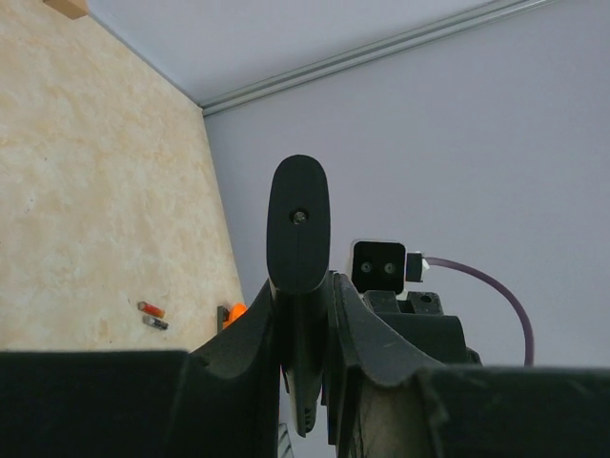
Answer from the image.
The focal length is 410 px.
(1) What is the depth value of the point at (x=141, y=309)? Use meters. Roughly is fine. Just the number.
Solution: 0.51
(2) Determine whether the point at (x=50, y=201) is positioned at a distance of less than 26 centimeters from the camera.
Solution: Nope
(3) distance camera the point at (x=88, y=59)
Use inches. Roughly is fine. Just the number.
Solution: 21
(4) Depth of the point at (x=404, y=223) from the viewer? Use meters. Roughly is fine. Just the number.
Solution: 0.86
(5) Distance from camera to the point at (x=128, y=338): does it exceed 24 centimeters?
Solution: Yep
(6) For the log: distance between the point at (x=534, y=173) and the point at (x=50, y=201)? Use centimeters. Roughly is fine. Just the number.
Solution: 82
